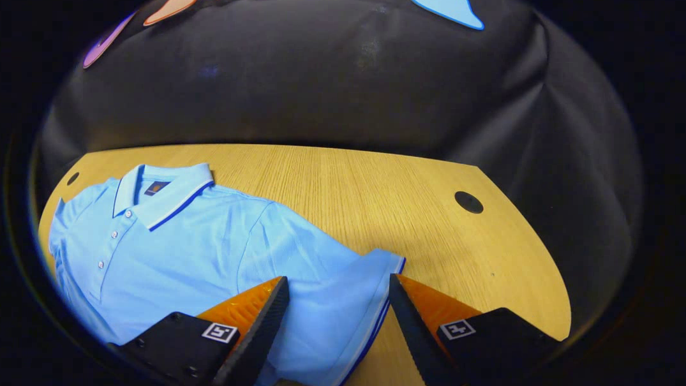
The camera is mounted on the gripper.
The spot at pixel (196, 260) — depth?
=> 13.4 centimeters.
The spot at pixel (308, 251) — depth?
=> 16.8 centimeters.
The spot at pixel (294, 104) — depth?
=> 28.2 centimeters.
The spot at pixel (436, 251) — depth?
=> 19.4 centimeters.
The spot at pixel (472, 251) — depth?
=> 19.9 centimeters.
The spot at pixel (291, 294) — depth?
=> 13.4 centimeters.
